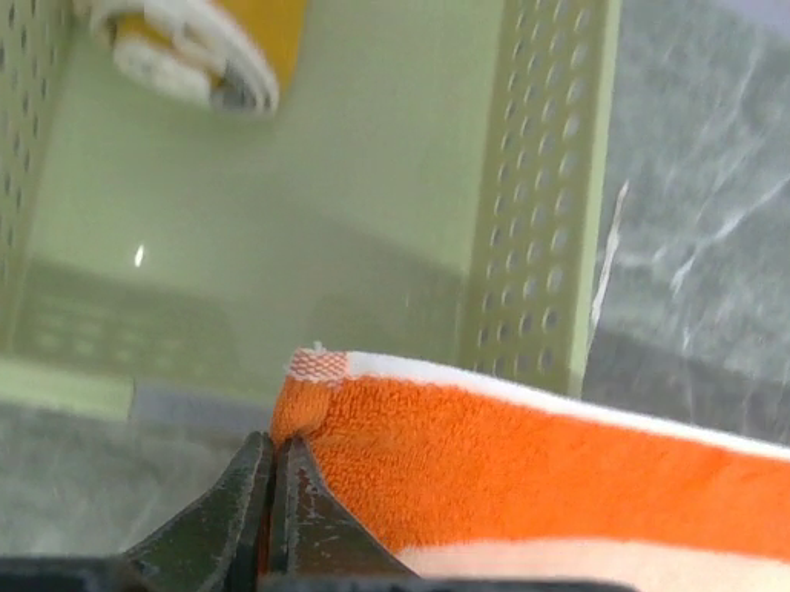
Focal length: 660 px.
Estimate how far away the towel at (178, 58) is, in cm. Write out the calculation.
Real size: about 7.3 cm
Endpoints: (112, 58), (296, 58)
Size in pixels = 296 - 112 = 184 px
Distance from the camera = focal length * real size / size in pixels = 660 * 7.3 / 184 = 26.2 cm
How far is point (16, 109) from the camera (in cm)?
22.3
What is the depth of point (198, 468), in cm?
27.5
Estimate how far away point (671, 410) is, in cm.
32.6
